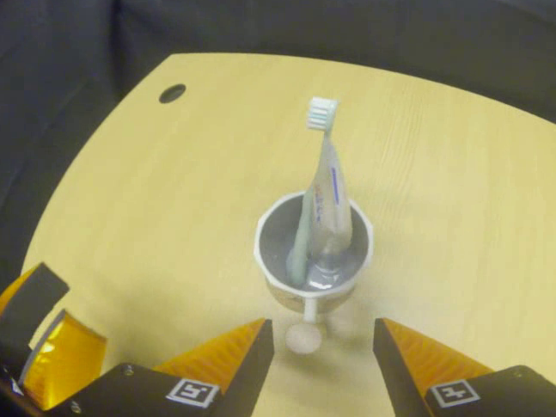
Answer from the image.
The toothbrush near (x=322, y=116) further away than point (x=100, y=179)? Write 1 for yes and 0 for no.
0

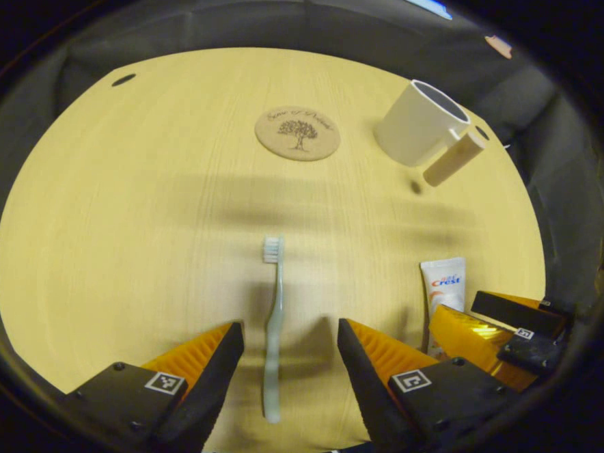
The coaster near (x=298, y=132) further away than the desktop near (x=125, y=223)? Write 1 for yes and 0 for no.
1

